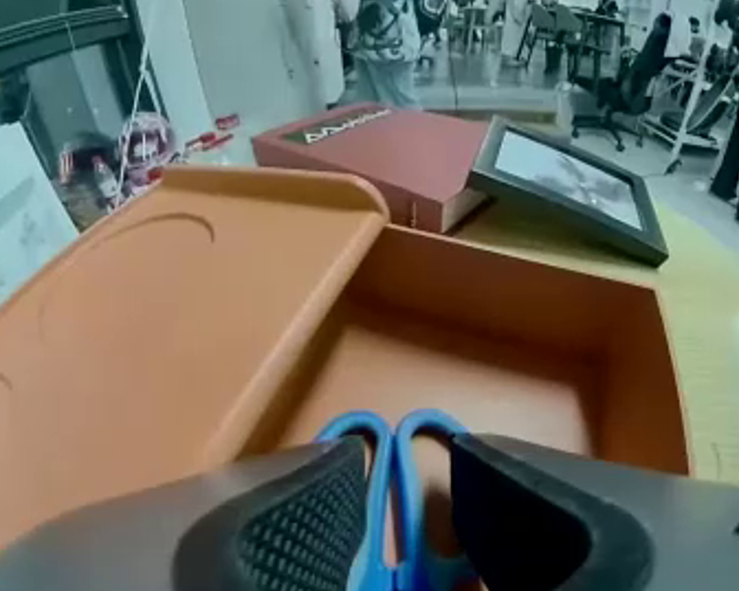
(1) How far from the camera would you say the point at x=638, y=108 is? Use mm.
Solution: 1785 mm
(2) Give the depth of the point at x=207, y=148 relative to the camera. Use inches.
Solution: 46.3 in
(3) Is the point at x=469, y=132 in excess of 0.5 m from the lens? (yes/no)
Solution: No
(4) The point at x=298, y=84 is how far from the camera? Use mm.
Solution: 1494 mm
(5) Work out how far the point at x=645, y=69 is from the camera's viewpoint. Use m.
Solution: 1.557 m
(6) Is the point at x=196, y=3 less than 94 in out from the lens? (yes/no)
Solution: Yes
